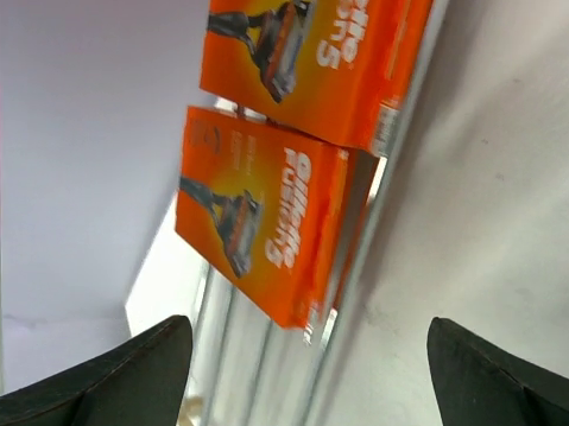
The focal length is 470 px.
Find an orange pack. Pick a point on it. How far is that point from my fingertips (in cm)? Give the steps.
Where the fingertips would meet: pixel (300, 320), depth ≈ 14.9 cm
Orange pack: pixel (263, 186), depth ≈ 26.3 cm
Ahead = object depth - fingertip depth = 26.3 - 14.9 = 11.4 cm
Right of the fingertips ≈ -2.3 cm
Down from the fingertips ≈ -6.1 cm
Distance = sqrt(ahead^2 + right^2 + down^2) = sqrt(11.4^2 + (-2.3)^2 + (-6.1)^2) = 13.1 cm
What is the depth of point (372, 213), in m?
0.230
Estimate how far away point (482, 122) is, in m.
0.210
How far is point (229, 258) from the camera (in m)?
0.299
